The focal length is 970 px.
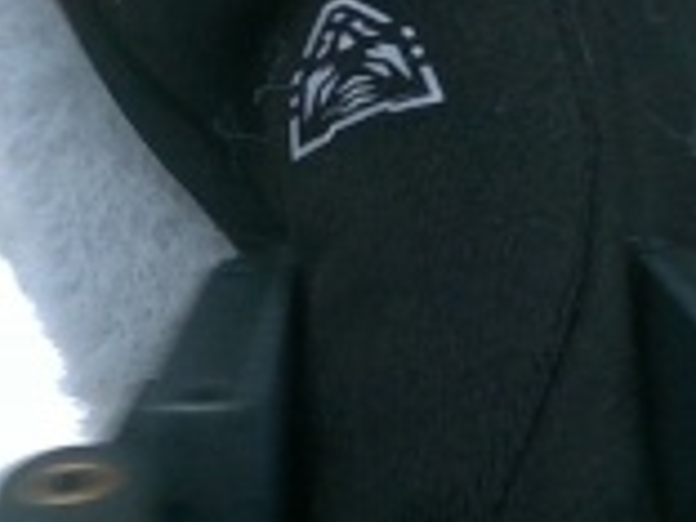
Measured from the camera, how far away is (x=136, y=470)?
2.93 inches

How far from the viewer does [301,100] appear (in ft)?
0.356

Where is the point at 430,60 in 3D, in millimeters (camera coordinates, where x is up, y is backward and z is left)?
(21, -106, -9)

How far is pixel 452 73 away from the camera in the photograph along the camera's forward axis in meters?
0.105

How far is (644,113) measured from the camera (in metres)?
0.106

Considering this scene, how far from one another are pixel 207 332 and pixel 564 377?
3.4 centimetres

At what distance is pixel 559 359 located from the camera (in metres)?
0.092

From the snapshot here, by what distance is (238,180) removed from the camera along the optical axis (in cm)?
11.7

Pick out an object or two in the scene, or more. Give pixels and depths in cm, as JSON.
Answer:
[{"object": "small white logo", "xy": [359, 78], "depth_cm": 10.7}, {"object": "glove", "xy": [510, 256], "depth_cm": 9.7}]

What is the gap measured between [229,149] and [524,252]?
0.131 feet

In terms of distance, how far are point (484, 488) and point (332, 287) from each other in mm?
26

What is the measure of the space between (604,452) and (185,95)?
0.065 meters

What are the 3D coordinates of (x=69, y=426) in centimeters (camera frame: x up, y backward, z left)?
(-2.9, -16.9, 4.8)

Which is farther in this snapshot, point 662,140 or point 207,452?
point 662,140

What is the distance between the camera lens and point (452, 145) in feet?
0.334

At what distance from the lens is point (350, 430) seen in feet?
0.301
